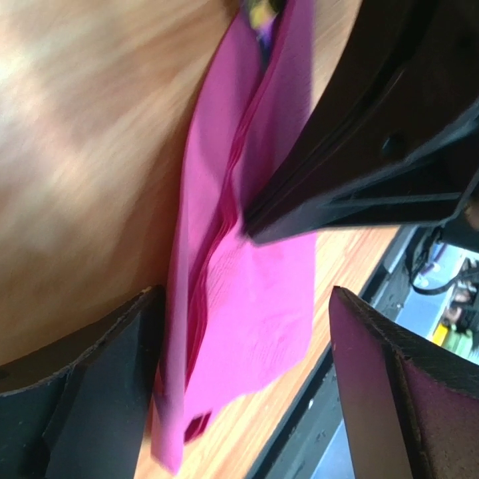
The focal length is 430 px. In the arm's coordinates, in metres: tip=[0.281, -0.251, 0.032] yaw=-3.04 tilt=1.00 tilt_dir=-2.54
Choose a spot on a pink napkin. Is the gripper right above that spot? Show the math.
Pink napkin: at (239, 283)
Where the gripper would land: (202, 280)
Gap right in the image ≈ 0.028 m
Gap up in the image ≈ -0.016 m
Image right, in the arm's axes = (cos(yaw), sin(yaw)) = (cos(-3.04), sin(-3.04)) = (-0.995, -0.101)
Image up, in the arm's axes = (-sin(yaw), cos(yaw)) = (0.101, -0.995)
Move = gap right * image right + gap up * image up = 0.028 * (-0.995, -0.101) + (-0.016) * (0.101, -0.995) = (-0.029, 0.013) m
Target = tip + move = (0.281, -0.251) + (-0.029, 0.013) = (0.252, -0.238) m
Distance to move = sqrt((-0.029)^2 + 0.013^2) = 0.032 m
Lined up (within 0.02 m)? 0.032 >= 0.02, so no
